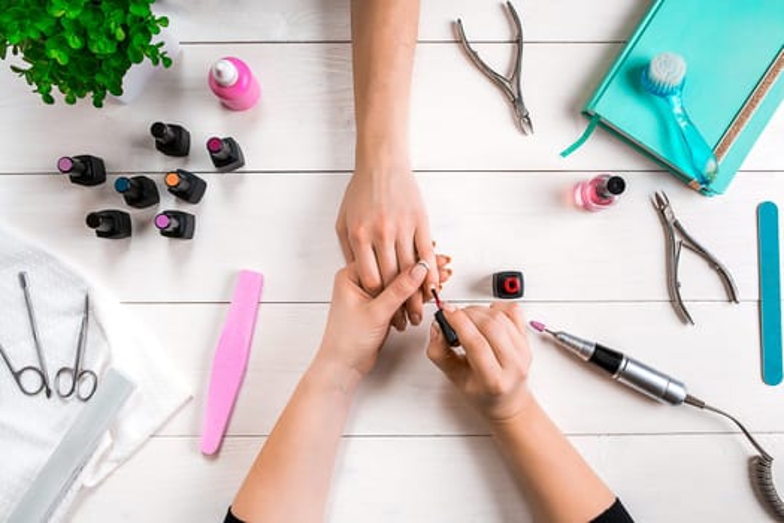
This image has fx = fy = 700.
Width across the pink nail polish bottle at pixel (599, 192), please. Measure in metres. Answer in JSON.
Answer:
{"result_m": 0.030}
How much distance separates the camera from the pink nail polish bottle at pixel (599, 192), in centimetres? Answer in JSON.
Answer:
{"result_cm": 64.6}
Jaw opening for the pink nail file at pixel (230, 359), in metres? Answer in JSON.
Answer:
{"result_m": 0.031}
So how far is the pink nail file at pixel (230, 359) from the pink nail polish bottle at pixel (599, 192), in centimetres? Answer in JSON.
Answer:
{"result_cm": 37.9}
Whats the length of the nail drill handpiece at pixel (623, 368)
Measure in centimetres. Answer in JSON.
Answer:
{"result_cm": 15.7}
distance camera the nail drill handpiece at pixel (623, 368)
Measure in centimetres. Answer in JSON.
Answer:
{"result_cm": 63.9}
